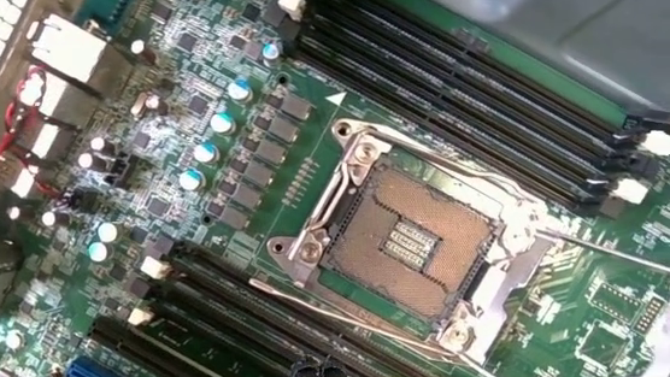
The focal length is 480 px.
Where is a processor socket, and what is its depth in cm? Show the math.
Pixel: (411, 235)
Opposite edges: (347, 210), (472, 276)
Apparent size = sqrt((472 - 347)^2 + (276 - 210)^2) = 141 px
Real size: about 5.8 cm
Distance = focal length * real size / apparent size = 480 * 5.8 / 141 = 19.7 cm
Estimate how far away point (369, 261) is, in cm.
19.7
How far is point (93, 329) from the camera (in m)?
0.196
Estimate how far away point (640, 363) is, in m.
0.197
